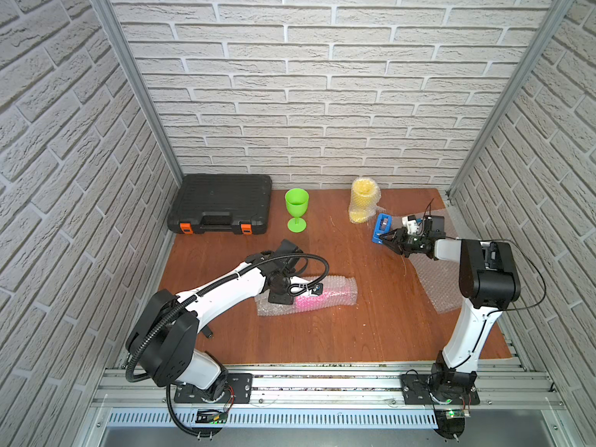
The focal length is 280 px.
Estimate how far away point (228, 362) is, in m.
0.801
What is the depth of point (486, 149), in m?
1.050
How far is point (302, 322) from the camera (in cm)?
87.4
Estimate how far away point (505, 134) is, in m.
0.950
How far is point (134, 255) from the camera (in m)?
0.899
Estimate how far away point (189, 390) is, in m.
0.746
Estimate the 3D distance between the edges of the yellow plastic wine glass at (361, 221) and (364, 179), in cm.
17.4
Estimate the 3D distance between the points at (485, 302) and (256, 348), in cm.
60.8
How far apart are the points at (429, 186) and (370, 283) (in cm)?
57.8
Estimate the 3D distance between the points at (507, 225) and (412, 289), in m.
0.382
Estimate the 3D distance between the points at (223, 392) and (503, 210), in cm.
103.4
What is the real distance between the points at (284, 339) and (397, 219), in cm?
63.2
